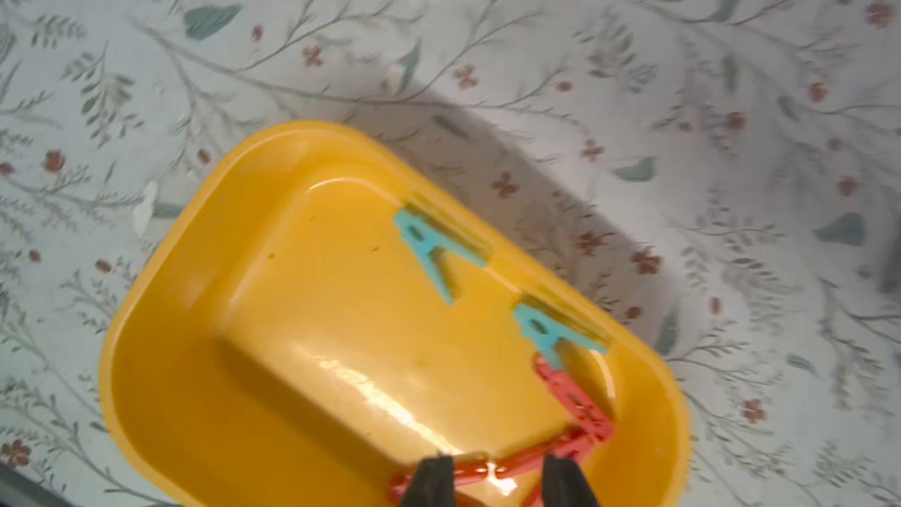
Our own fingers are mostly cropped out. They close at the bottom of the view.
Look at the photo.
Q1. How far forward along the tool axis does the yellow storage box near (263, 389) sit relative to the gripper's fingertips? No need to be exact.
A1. Around 13 cm forward.

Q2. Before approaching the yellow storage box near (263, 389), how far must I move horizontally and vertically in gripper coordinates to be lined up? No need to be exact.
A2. Move 13 cm left and 11 cm down.

